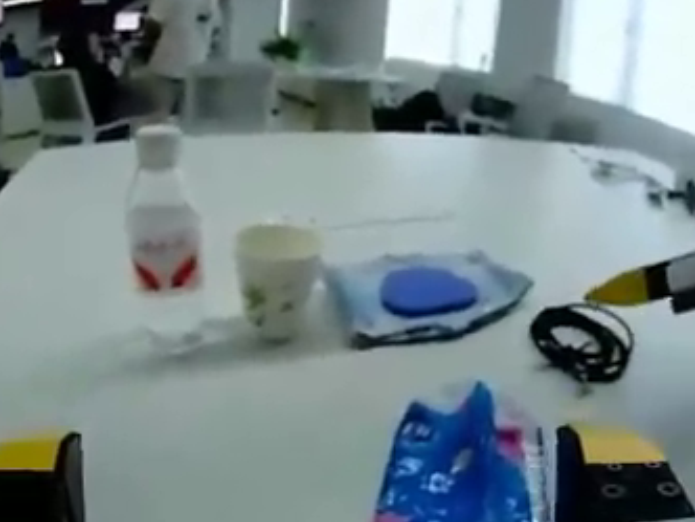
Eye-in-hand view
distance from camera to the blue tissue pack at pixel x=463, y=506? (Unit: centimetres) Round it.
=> From the lens, the blue tissue pack at pixel x=463, y=506 is about 21 centimetres away.
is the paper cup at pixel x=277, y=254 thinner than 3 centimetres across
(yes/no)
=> No
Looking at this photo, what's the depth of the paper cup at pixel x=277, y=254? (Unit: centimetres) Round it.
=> From where the picture was taken, the paper cup at pixel x=277, y=254 is about 36 centimetres away.
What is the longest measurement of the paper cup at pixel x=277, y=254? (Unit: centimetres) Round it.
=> Measured end to end, the paper cup at pixel x=277, y=254 is approximately 10 centimetres.
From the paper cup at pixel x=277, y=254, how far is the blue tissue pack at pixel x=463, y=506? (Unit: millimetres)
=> Between the paper cup at pixel x=277, y=254 and the blue tissue pack at pixel x=463, y=506, the distance is 234 millimetres.
